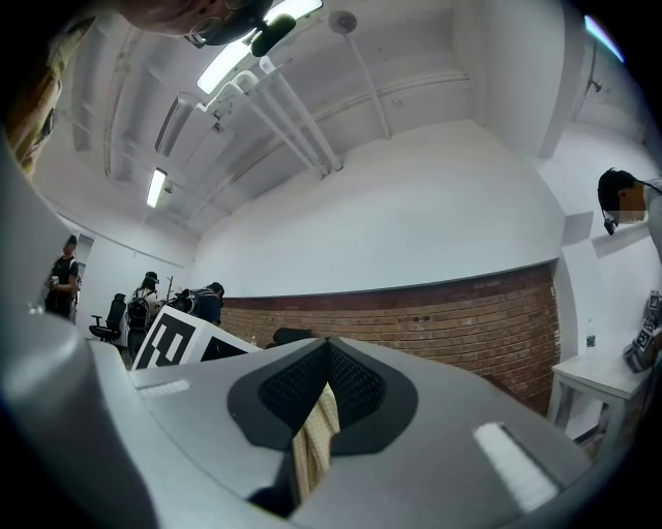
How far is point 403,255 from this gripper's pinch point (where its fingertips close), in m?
1.075

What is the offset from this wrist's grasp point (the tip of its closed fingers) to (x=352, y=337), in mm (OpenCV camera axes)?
(172, 540, 1058)

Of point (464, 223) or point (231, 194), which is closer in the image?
point (464, 223)

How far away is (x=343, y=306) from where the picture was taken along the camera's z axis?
1278 mm

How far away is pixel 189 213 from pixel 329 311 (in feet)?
12.357

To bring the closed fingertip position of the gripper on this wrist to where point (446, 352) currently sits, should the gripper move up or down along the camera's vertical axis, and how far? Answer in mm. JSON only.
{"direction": "down", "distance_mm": 550}

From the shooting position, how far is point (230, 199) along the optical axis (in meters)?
2.420

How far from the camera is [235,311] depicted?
2002 mm

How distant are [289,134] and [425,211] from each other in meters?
1.603

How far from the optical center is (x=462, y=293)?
0.879 m

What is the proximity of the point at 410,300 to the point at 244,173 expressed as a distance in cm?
258.3

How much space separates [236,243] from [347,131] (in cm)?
222.0

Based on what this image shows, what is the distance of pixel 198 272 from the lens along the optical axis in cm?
291.9

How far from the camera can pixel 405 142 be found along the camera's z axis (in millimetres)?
1314

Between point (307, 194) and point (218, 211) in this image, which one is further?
point (218, 211)

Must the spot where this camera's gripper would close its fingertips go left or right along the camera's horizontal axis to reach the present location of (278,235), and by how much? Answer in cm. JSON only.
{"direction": "left", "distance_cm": 61.4}

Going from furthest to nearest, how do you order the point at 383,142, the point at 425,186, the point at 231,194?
1. the point at 231,194
2. the point at 383,142
3. the point at 425,186

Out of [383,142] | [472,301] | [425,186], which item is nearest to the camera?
[472,301]

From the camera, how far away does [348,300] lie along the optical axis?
1.278 m

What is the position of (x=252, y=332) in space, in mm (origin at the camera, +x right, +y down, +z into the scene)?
(-960, 852, 1707)

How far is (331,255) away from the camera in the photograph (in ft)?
4.377

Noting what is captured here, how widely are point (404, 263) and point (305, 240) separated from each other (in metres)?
0.952

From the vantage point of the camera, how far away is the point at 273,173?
1981 millimetres

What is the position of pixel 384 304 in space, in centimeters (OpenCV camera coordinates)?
(40.1, 31.5, 112.9)

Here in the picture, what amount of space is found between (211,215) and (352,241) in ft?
10.781

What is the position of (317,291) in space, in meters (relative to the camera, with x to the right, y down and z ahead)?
(-0.121, 0.246, 1.301)
